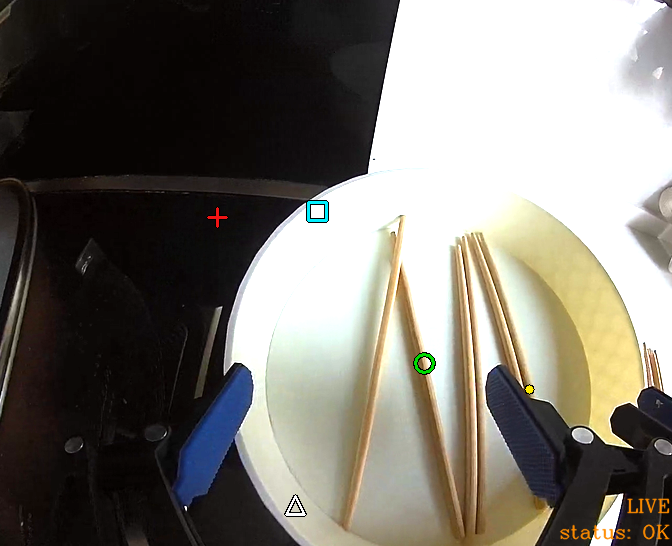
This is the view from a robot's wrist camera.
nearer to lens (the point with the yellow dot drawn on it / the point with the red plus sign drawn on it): the point with the yellow dot drawn on it
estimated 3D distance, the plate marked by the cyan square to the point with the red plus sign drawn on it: 5.4 in
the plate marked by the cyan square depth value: 8.4 in
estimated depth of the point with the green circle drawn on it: 8.2 in
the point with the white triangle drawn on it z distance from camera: 5.3 in
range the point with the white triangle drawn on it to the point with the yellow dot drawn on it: 7.1 in
